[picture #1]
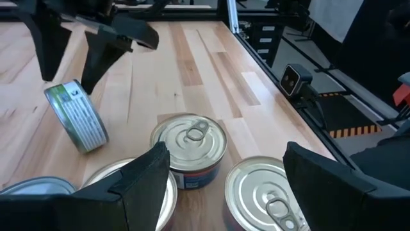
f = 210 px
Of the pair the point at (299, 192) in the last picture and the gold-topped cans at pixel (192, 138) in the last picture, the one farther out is the gold-topped cans at pixel (192, 138) in the last picture.
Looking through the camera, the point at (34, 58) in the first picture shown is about 0.43 m away.
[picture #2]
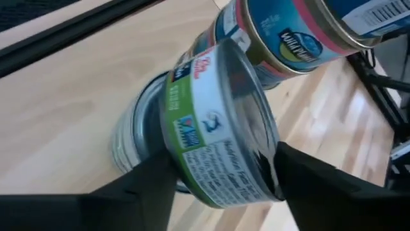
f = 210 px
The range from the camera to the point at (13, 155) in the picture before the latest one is 0.25 m.
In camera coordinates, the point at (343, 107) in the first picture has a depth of 1.82 m.
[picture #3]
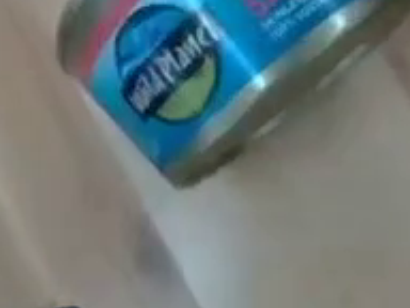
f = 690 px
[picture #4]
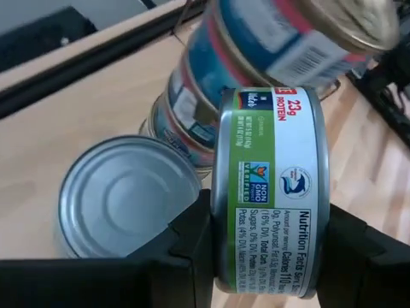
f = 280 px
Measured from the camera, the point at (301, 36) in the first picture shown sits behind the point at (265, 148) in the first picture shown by 2.73 m.
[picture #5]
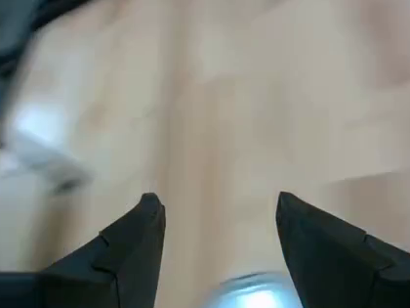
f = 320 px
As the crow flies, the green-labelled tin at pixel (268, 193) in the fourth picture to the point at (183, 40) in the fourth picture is 0.37 m.
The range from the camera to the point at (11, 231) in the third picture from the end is 0.23 m.
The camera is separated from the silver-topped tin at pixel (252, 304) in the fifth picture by 0.23 m.
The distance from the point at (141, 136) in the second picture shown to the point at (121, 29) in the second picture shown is 0.19 m.
